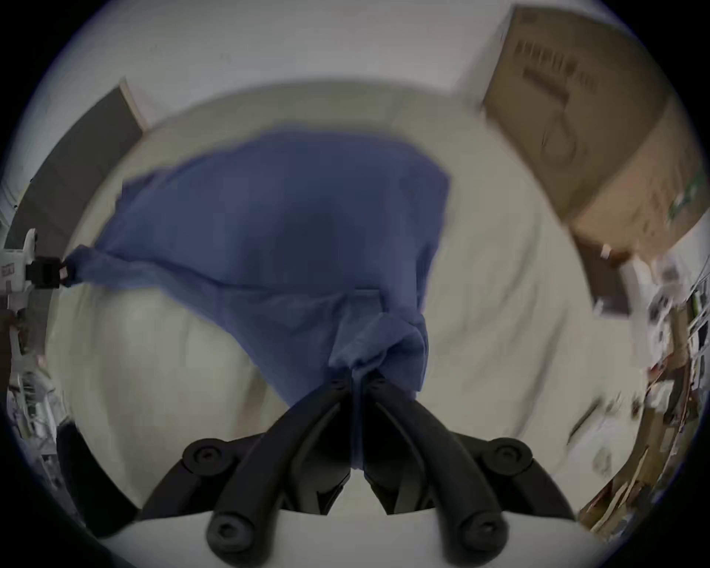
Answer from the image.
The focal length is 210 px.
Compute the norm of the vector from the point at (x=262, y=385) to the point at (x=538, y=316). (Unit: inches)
Roughly 10.4 inches.
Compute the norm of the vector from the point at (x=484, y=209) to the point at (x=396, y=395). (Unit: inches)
Roughly 8.9 inches.
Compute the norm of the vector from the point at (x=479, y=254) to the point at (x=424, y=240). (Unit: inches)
Roughly 2.3 inches.
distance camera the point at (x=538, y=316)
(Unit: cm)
I'd say 15.9 centimeters.
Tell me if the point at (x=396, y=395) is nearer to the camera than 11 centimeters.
yep
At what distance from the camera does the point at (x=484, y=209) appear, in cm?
Somewhere near 20.4 centimeters.
